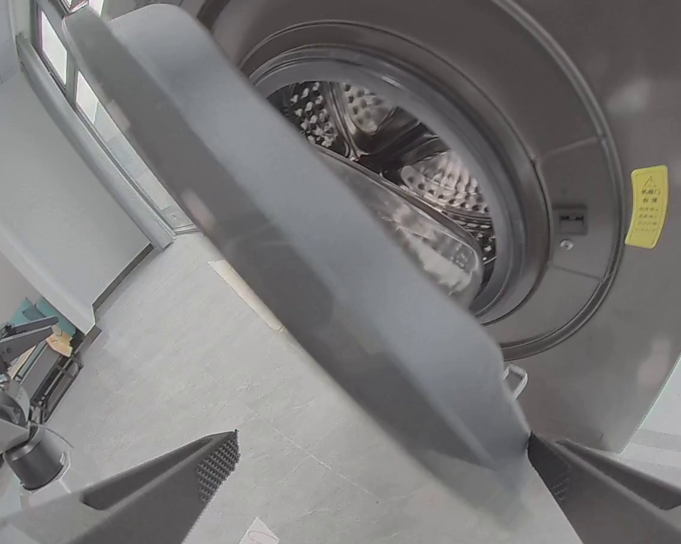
| depth difference (the spot at (105, 341) farther than the steel drum located at (400, 168)) | 153 centimetres |
| the spot at (236, 291) distance to camera | 147 centimetres |
| straight-line distance the spot at (236, 291) to the steel drum located at (400, 168) | 111 centimetres |
| camera depth of the spot at (205, 413) | 95 centimetres |
| depth offset the spot at (574, 419) relative to the spot at (600, 339) | 12 centimetres |
| estimated depth of the spot at (460, 67) | 14 centimetres |
| viewer distance to the spot at (512, 58) | 12 centimetres |
